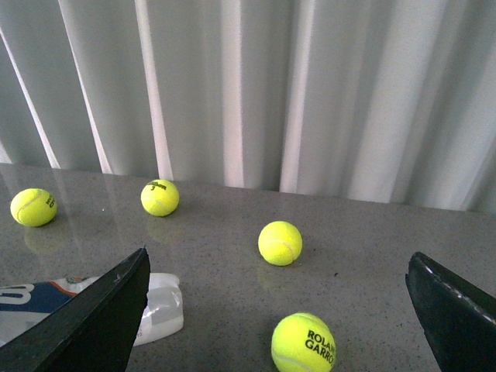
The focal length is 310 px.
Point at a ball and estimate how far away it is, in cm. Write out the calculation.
Location: (304, 345)
Edges: (272, 342), (334, 342)
Apparent size = 334 - 272 = 62 px
Real size: about 6.3 cm
Depth = focal length * real size / apparent size = 310 * 6.3 / 62 = 31.5 cm
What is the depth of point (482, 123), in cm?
54.9
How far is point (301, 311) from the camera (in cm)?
41.4
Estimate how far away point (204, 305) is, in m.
0.418
